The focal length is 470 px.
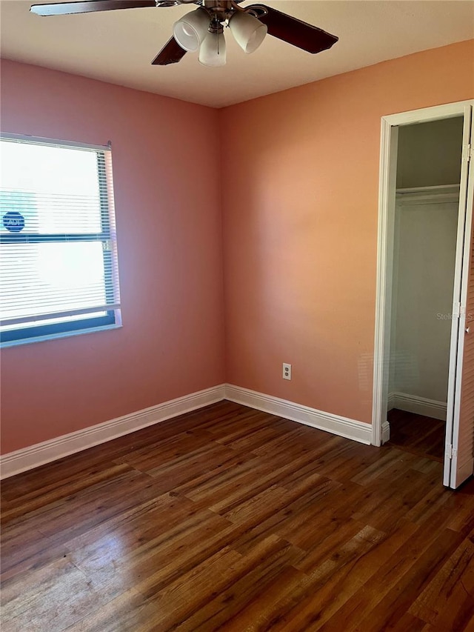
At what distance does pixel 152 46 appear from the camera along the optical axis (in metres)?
2.54

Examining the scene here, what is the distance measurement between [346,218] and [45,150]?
2010 mm

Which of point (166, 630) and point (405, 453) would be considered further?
point (405, 453)

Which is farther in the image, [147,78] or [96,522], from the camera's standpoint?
[147,78]

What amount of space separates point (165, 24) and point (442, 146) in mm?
2127

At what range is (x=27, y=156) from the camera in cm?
286

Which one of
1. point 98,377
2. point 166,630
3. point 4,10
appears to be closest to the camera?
point 166,630

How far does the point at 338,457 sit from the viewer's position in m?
3.10

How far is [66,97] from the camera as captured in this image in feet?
9.80

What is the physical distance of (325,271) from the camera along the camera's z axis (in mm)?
3365

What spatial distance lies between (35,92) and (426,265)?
296cm

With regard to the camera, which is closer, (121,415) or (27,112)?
(27,112)

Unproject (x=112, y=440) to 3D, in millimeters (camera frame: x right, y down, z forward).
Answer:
(-911, 914, 3418)

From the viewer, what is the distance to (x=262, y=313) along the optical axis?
3.87 m

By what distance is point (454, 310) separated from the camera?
8.56 ft

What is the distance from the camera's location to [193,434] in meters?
3.51

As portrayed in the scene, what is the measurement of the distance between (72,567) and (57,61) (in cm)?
275

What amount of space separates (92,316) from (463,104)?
2.66 m

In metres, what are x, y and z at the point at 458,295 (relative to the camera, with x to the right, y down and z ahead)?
(1.23, -0.12, 2.59)

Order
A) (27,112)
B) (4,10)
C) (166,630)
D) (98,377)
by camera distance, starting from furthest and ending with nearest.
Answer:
(98,377) > (27,112) > (4,10) > (166,630)

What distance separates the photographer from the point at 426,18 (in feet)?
7.45

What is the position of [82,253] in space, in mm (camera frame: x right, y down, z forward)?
(-1052, -429, 3170)

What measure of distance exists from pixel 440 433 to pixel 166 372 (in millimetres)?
2144
